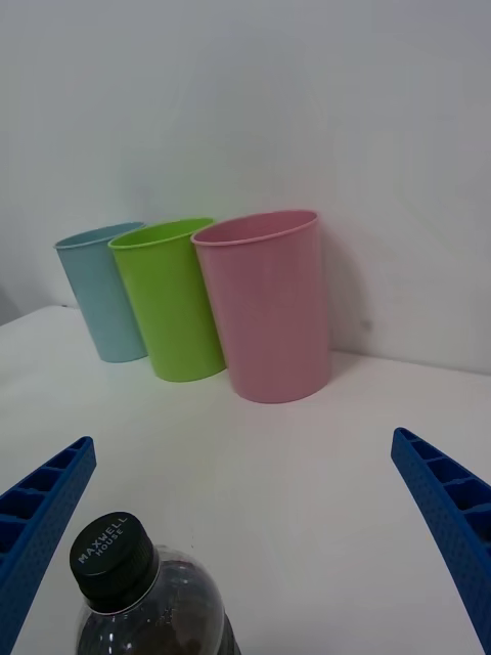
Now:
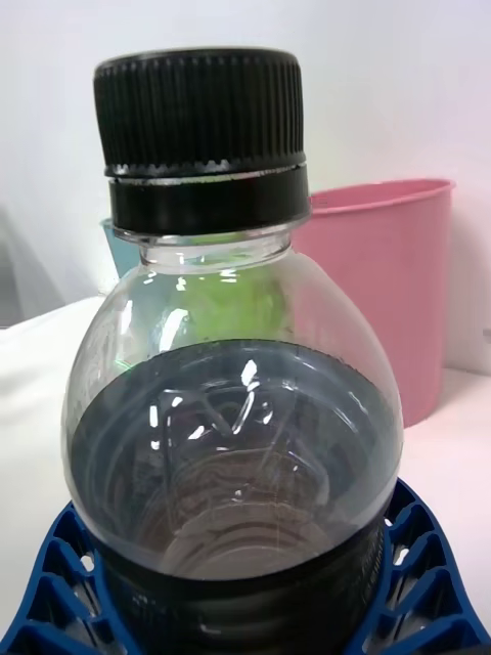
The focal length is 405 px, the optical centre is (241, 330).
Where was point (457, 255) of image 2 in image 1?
[337, 266]
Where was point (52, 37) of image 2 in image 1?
out of view
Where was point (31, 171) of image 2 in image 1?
out of view
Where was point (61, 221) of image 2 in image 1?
[15, 236]
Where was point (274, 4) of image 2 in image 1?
[188, 70]
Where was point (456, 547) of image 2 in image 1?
[319, 473]
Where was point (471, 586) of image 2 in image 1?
[322, 495]
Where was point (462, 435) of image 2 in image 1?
[340, 401]
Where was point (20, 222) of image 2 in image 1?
out of view
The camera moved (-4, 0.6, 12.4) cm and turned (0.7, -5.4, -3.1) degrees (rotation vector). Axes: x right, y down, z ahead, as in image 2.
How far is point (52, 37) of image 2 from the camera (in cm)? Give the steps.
In image 1: out of view, so can't triangulate
Estimated depth ≈ 75.6 cm
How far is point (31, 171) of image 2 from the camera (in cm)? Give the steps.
In image 1: out of view, so can't triangulate
Estimated depth ≈ 104.6 cm
